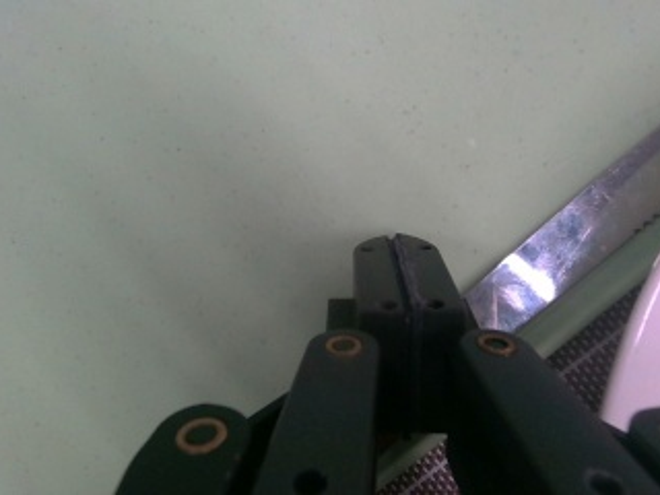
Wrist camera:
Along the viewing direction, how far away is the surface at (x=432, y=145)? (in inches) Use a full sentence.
The z-distance from the camera to the surface at (x=432, y=145) is 4 inches.

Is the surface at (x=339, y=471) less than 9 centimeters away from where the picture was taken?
yes

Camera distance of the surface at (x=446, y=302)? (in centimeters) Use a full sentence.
In this image, the depth of the surface at (x=446, y=302) is roughly 8 centimeters.

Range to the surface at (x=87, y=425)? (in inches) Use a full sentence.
The surface at (x=87, y=425) lies at roughly 5 inches from the camera.

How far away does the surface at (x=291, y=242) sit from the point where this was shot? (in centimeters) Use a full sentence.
Relative to the camera, the surface at (x=291, y=242) sits at a depth of 12 centimeters.

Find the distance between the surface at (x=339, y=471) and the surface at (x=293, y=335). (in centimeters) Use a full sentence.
The 3D distance between the surface at (x=339, y=471) and the surface at (x=293, y=335) comes to 7 centimeters.

